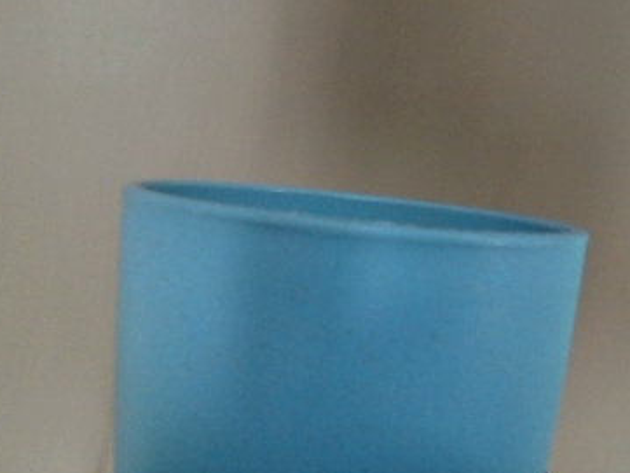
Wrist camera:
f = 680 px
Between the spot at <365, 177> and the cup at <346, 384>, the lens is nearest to the cup at <346, 384>.
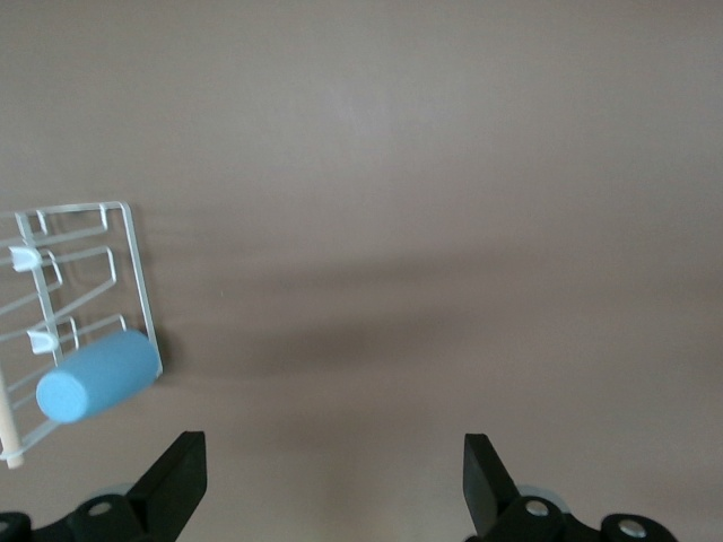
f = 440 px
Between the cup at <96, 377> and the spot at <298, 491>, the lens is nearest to the cup at <96, 377>.
